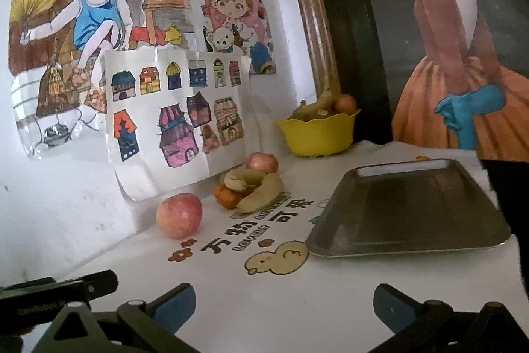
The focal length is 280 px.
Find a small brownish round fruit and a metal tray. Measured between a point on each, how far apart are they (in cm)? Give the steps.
Small brownish round fruit: pixel (178, 213), depth ≈ 34.1 cm
Metal tray: pixel (414, 206), depth ≈ 32.9 cm
Difference in the image plane ≈ 30.2 cm
Depth difference = 34.1 - 32.9 = 1.2 cm
Total distance = √(difference in the image plane² + depth difference²) = √(30.2² + 1.2²) = 30.2 cm
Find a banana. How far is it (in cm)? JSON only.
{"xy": [272, 186], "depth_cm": 43.0}
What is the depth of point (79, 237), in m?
0.326
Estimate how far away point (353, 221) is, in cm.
32.7
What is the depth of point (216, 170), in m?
0.539
